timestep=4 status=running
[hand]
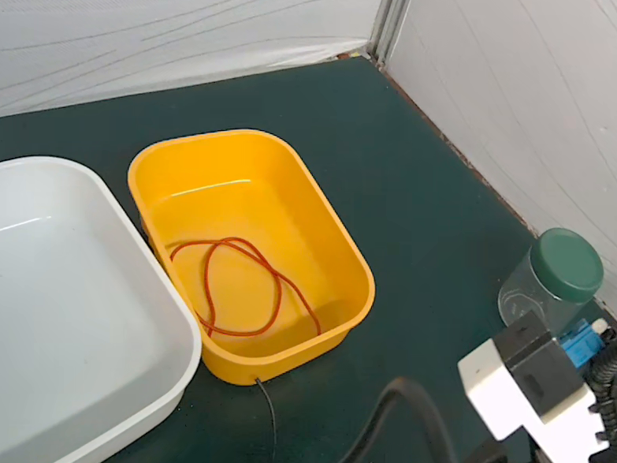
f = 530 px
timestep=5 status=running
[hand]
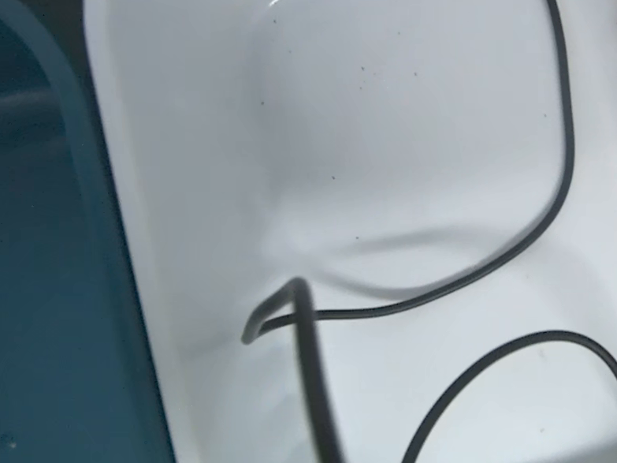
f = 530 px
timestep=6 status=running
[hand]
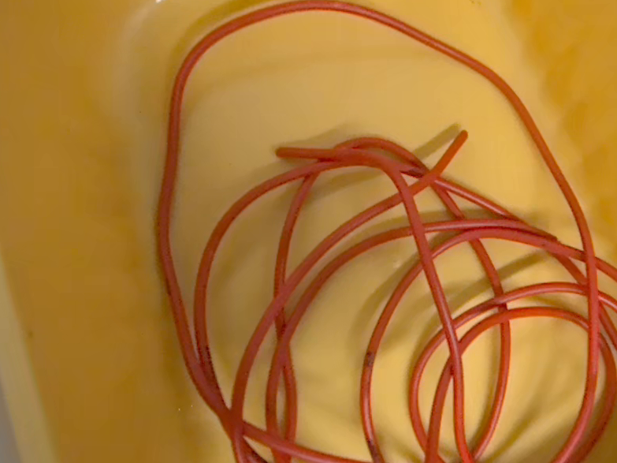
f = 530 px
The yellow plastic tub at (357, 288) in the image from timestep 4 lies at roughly 0.533 m from the camera.
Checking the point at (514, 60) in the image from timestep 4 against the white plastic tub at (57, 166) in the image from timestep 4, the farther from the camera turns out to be the point at (514, 60) in the image from timestep 4.
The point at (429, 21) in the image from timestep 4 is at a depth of 0.806 m.
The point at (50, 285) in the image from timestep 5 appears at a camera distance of 0.213 m.
